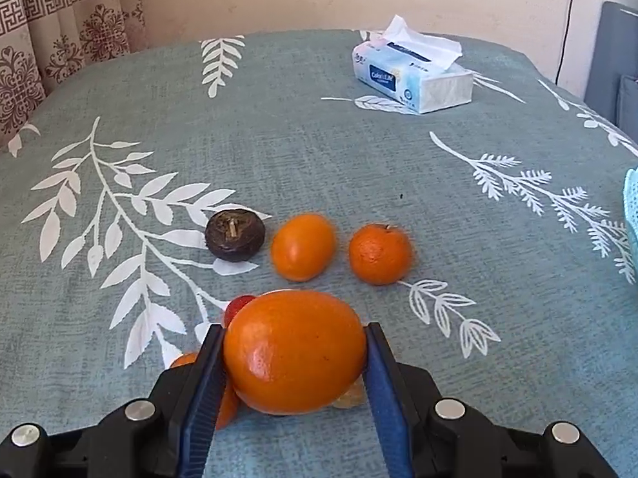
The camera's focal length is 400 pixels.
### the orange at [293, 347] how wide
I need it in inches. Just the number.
1.6

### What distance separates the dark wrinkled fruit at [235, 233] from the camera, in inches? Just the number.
9.8

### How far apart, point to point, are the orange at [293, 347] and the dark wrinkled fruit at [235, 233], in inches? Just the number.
6.1

